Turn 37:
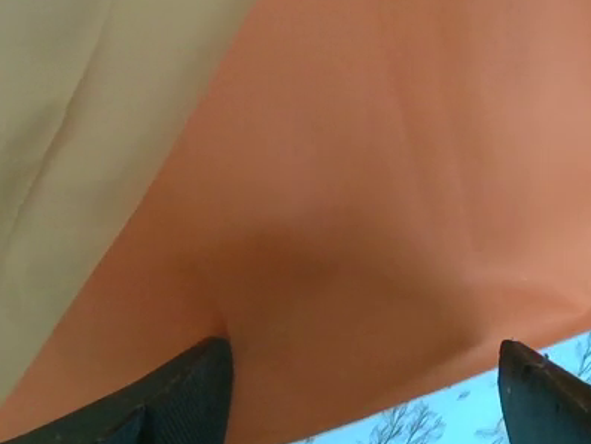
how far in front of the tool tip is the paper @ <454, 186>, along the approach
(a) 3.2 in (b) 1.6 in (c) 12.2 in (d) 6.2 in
b
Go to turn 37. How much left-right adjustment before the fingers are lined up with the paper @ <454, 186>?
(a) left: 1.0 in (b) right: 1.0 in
b
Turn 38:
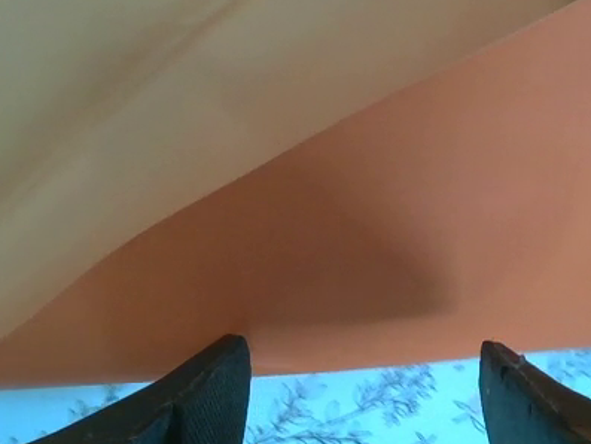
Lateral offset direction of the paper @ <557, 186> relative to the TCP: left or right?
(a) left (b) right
b
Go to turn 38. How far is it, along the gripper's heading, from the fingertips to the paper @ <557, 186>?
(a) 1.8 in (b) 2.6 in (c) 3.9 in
b
